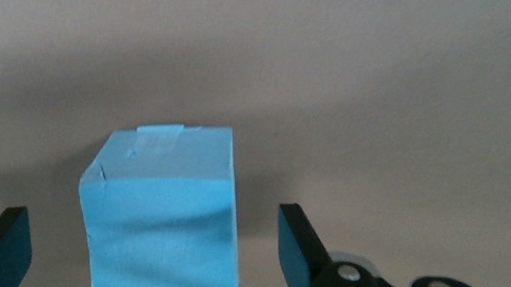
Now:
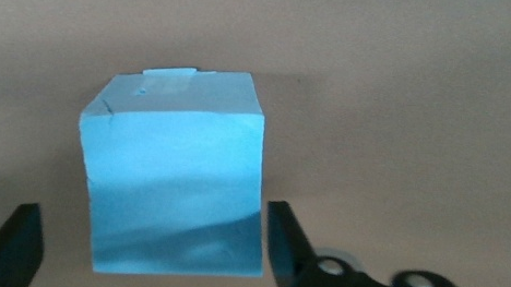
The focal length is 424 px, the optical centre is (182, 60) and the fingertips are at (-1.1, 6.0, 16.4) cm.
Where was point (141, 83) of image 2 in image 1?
[134, 142]
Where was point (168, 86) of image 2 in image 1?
[157, 146]
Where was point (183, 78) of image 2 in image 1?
[171, 135]
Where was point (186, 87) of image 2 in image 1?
[172, 148]
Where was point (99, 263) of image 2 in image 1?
out of view
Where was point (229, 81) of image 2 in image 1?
[211, 139]
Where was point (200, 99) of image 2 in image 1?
[183, 162]
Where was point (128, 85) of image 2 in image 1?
[122, 145]
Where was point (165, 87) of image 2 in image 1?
[154, 148]
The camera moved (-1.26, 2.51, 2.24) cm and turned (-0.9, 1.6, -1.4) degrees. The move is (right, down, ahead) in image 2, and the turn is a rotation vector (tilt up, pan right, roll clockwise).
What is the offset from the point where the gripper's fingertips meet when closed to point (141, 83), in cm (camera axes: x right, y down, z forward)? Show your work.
Same point in image 1: (134, 142)
Lens distortion: small
Without the rotation = (134, 142) rotated by (0.9, -1.6, 1.4) degrees = (120, 134)
Shift in y = 134 - 83 = 51 px
Pixels from centre = 134 - 60 = 74 px
Depth = (focal length * move down - pixels from centre * move ahead) / shift = (424 * 2.51 - 74 * 2.24) / 51 = (1064.24 - 165.76) / 51 = 898.48 / 51 = 17.6 cm
Right of the camera = (x - centre x) * depth / focal length = (141 - 182) * 17.6 / 424 = -1.7 cm
Down from the camera = (y - centre y) * depth / focal length = (83 - 60) * 17.6 / 424 = 1.0 cm
Offset = (right, down, depth) - fingertips = (-1.7, 1.0, 17.6) - (-1.1, 6.0, 16.4) = (-0.6, -5.0, 1.2) cm
Is that point where the fingertips would close? no
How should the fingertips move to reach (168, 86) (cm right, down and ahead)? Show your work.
Same point in image 1: (157, 146)
Lens distortion: small
Without the rotation = (157, 146) rotated by (0.9, -1.6, 1.4) degrees = (143, 138)
Shift in y = 138 - 86 = 52 px
Pixels from centre = 138 - 60 = 78 px
Depth = (focal length * move down - pixels from centre * move ahead) / shift = (424 * 2.51 - 78 * 2.24) / 52 = (1064.24 - 174.72) / 52 = 889.52 / 52 = 17.1 cm
Right of the camera = (x - centre x) * depth / focal length = (168 - 182) * 17.1 / 424 = -0.6 cm
Down from the camera = (y - centre y) * depth / focal length = (86 - 60) * 17.1 / 424 = 1.0 cm
Offset = (right, down, depth) - fingertips = (-0.6, 1.0, 17.1) - (-1.1, 6.0, 16.4) = (0.5, -5.0, 0.7) cm
Is that point where the fingertips would close? no
